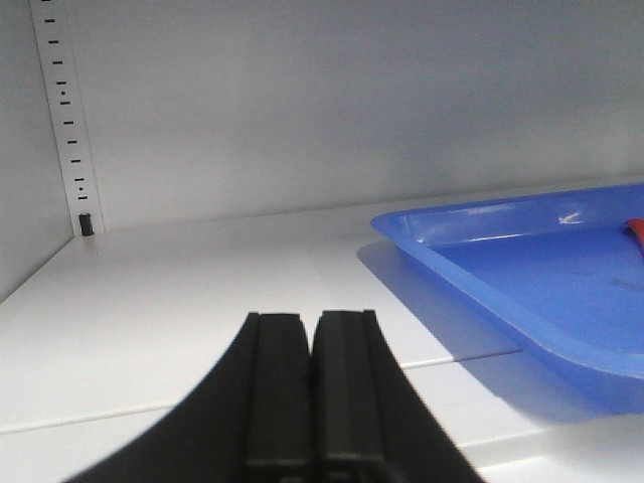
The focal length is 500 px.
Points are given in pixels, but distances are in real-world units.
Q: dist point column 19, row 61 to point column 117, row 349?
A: 12.4 inches
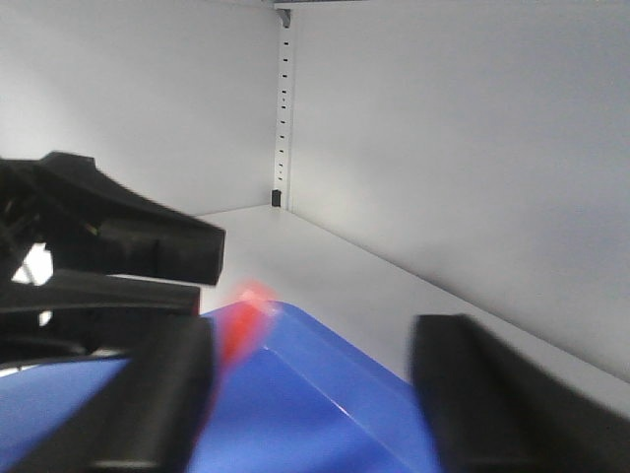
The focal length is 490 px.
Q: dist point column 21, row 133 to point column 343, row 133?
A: 13.3 inches
